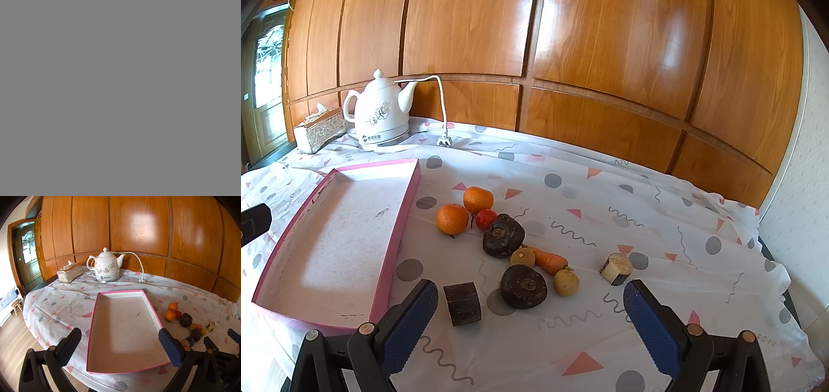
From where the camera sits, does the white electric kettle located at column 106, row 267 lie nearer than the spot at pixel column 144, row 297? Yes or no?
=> no
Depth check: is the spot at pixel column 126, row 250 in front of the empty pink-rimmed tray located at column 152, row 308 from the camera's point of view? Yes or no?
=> no
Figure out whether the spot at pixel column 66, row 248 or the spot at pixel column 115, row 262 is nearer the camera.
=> spot at pixel column 115, row 262
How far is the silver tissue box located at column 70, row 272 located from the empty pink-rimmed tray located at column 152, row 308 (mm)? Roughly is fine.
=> 549
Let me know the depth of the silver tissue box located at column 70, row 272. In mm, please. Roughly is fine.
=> 538
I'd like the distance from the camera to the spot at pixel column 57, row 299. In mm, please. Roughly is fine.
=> 398
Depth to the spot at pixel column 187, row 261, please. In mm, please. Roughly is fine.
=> 402
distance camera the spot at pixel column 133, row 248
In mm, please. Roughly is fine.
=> 502
